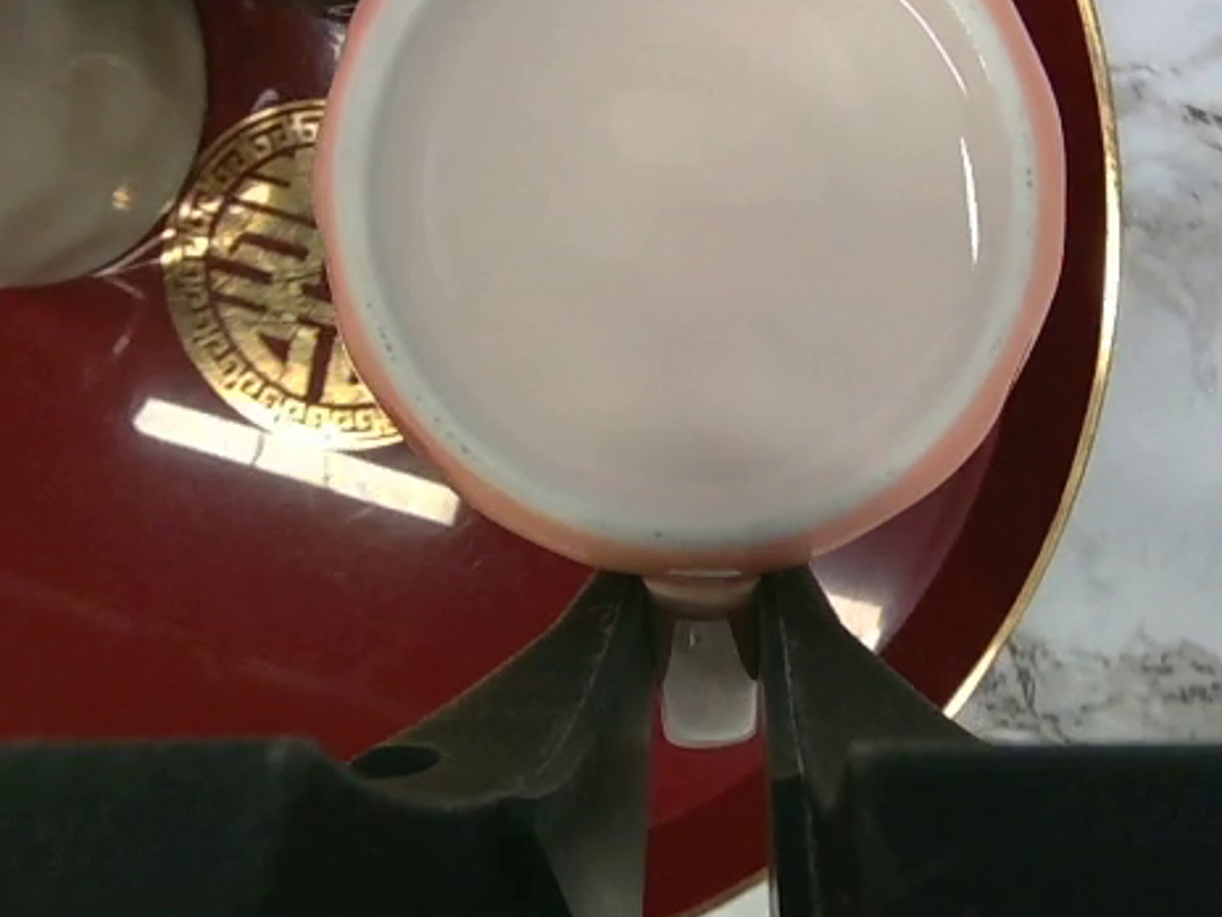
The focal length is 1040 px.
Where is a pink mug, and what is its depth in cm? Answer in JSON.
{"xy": [693, 188], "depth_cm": 10.4}
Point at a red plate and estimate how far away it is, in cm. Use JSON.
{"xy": [140, 610], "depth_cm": 22.6}
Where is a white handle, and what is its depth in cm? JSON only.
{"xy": [709, 689], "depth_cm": 13.3}
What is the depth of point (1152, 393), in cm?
22.2
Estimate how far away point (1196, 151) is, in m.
0.210
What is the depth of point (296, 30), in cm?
19.8
